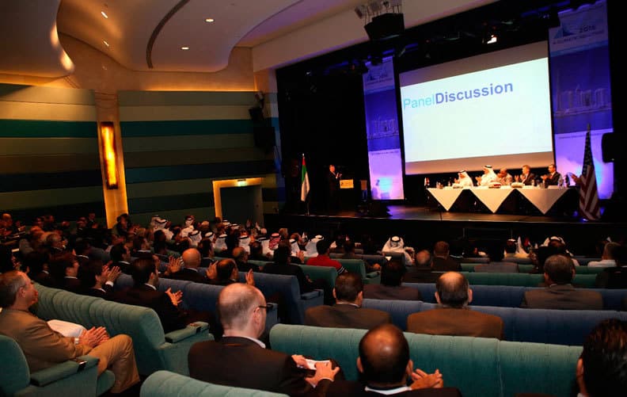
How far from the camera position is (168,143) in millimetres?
13625

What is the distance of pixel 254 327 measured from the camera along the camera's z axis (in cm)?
227

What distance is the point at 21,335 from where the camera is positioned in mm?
2936

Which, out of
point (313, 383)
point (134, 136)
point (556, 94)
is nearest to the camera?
point (313, 383)

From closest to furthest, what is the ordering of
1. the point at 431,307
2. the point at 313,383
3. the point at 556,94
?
the point at 313,383 → the point at 431,307 → the point at 556,94

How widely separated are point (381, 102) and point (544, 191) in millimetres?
5322

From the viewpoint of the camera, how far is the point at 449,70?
11844 millimetres

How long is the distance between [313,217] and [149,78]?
226 inches

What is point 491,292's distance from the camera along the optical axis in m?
3.70

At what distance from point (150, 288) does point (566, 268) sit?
2.97 meters

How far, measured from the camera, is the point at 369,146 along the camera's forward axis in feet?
45.4

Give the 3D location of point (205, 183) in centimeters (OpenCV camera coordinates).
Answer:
(-297, -41, 1409)

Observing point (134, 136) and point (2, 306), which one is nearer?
point (2, 306)

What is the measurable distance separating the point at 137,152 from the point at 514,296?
452 inches

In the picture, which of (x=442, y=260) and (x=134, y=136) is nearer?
(x=442, y=260)

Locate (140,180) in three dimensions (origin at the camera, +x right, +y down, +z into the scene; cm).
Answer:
(-447, -47, 1327)

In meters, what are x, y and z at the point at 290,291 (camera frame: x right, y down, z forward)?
(-0.21, 0.84, 4.66)

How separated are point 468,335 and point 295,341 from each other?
86 centimetres

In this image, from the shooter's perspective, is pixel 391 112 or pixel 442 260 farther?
pixel 391 112

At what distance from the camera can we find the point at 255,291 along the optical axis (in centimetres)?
232

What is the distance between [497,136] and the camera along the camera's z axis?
36.5 feet

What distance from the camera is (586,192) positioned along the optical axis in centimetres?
854

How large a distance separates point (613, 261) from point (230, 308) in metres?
3.90
